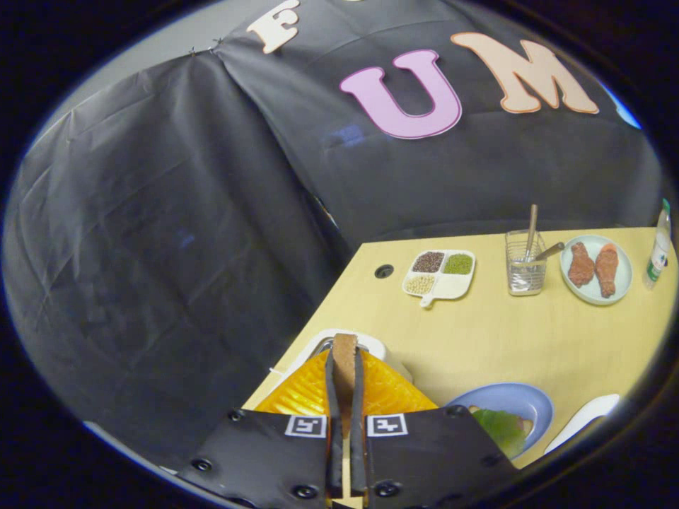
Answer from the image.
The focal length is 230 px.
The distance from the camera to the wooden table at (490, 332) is 0.320 metres.
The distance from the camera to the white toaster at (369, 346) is 0.233 metres.
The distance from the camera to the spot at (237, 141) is 0.638 metres.
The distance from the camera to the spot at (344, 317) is 0.521 metres.
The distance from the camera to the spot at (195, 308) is 0.553 metres.
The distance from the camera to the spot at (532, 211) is 0.322 metres.
